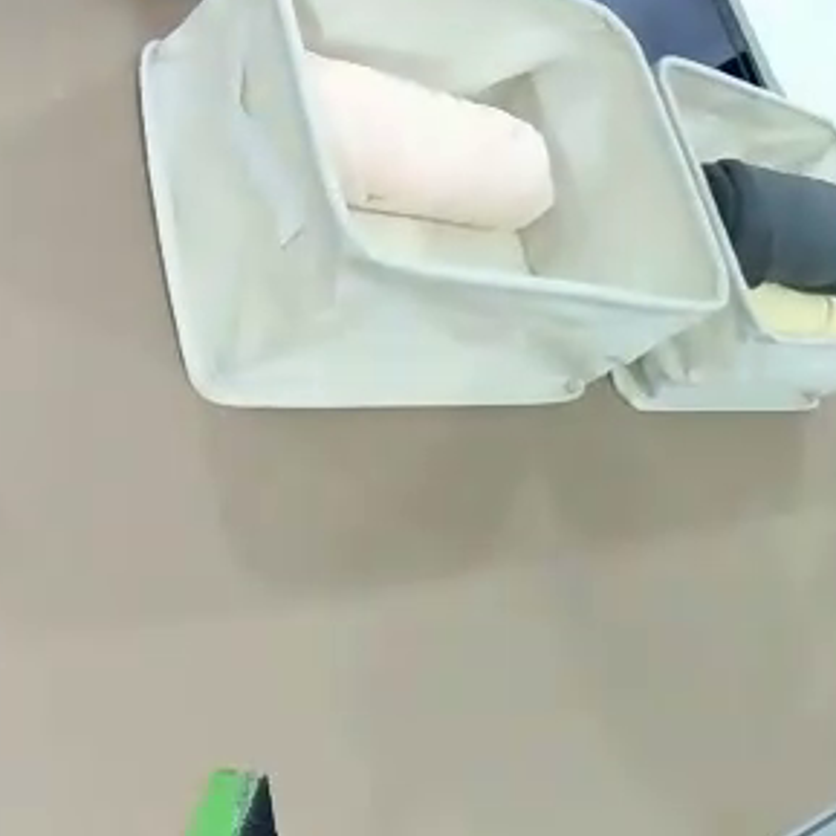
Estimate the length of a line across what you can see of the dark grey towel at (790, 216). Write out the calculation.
True size ~ 7.8 cm
Edge pixels: (782, 286), (796, 176)
Size in pixels = sqrt((796 - 782)**2 + (286 - 176)**2) = 111 px
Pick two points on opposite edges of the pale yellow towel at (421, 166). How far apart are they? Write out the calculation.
True size ~ 7.4 cm
Edge pixels: (410, 216), (438, 92)
Size in pixels = sqrt((438 - 410)**2 + (216 - 92)**2) = 127 px
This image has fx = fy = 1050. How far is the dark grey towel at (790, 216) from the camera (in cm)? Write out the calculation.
Distance from the camera = focal length * true size / size in pixels = 1050 * 7.8 / 111 = 73.8 cm
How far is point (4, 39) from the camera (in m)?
0.449
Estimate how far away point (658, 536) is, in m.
0.685
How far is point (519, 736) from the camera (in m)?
0.549
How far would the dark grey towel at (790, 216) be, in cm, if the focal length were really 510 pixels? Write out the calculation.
Distance from the camera = focal length * true size / size in pixels = 510 * 7.8 / 111 = 35.8 cm
